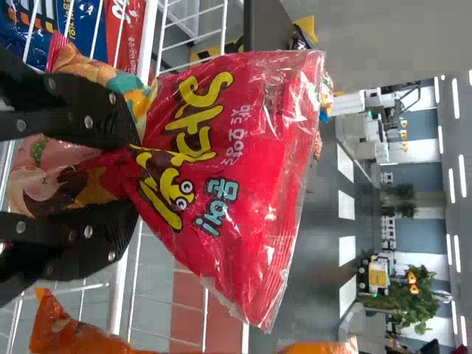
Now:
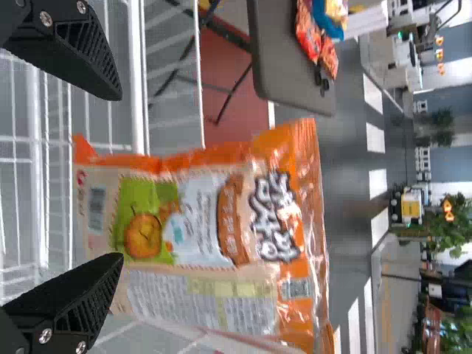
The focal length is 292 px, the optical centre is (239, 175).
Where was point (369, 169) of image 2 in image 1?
[340, 236]
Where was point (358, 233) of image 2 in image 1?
[326, 299]
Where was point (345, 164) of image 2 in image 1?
[317, 230]
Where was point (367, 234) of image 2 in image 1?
[335, 301]
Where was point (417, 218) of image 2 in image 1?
[383, 288]
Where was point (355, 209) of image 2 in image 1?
[324, 277]
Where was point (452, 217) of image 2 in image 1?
[417, 291]
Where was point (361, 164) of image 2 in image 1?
[332, 230]
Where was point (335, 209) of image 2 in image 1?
[305, 275]
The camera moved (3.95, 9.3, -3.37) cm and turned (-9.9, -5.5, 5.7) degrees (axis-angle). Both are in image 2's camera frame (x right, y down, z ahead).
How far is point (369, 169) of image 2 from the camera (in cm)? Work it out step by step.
Match in image 1: (340, 236)
Lens distortion: small
Without the rotation = (340, 236) rotated by (9.9, 5.5, -5.7) degrees = (374, 174)
Shift in x = 374 − 369 = 5 px, too small to triangulate
Depth ≈ 501.0 cm
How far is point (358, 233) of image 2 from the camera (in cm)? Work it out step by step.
Match in image 1: (326, 299)
Lens distortion: small
Without the rotation = (326, 299) rotated by (9.9, 5.5, -5.7) degrees = (361, 236)
Shift in x = 361 − 358 = 3 px, too small to triangulate
Depth ≈ 442.4 cm
